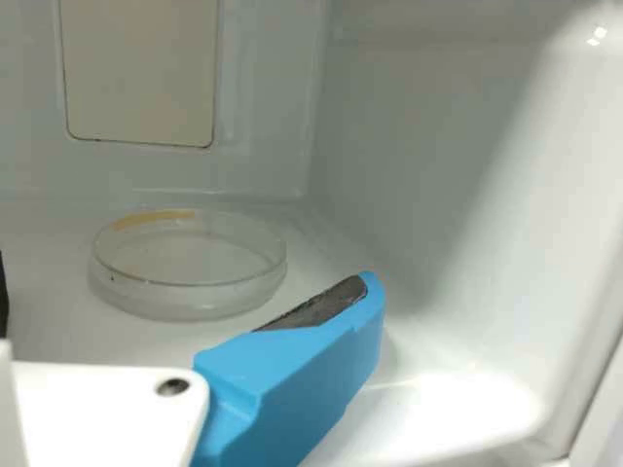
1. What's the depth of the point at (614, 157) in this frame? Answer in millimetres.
Roughly 125 mm.
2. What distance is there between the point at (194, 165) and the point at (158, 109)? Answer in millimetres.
My estimate is 45 mm.
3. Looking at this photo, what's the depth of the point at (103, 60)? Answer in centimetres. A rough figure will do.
That's 29 cm.
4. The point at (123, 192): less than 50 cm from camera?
yes
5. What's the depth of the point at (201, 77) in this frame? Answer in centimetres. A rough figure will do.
The camera is 30 cm from the point at (201, 77).
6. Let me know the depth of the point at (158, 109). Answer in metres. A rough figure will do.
Approximately 0.30 m.
